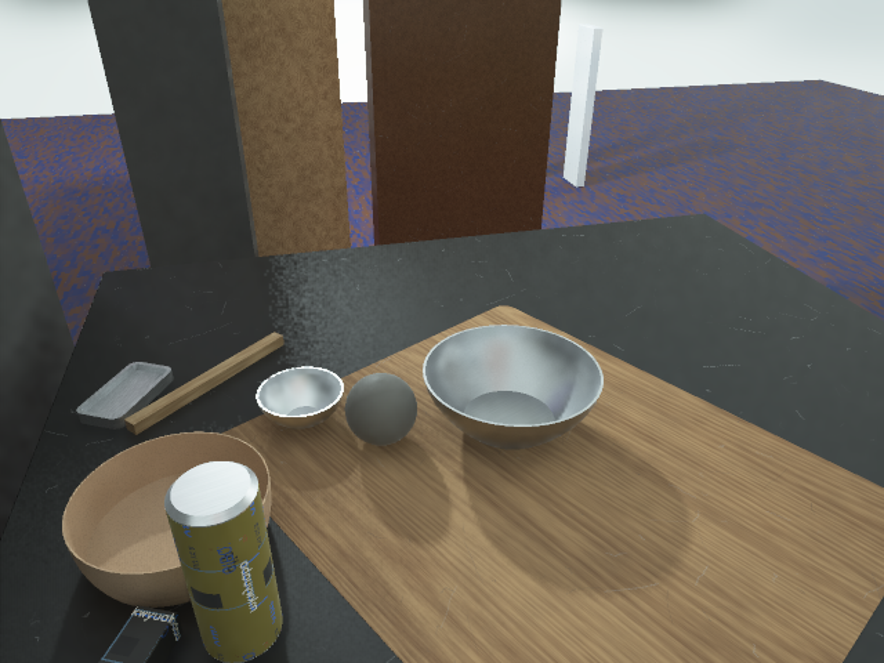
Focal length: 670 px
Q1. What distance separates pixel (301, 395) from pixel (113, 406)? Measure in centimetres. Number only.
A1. 19

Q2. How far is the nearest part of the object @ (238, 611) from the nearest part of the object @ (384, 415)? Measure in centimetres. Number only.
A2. 16

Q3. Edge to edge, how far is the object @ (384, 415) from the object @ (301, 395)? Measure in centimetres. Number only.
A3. 1

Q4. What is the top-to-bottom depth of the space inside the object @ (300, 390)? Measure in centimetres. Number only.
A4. 3

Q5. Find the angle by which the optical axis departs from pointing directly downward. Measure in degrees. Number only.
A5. 59

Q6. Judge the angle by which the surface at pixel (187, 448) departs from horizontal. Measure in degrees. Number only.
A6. 85

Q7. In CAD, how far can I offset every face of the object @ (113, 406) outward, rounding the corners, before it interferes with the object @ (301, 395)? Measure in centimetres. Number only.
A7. 12

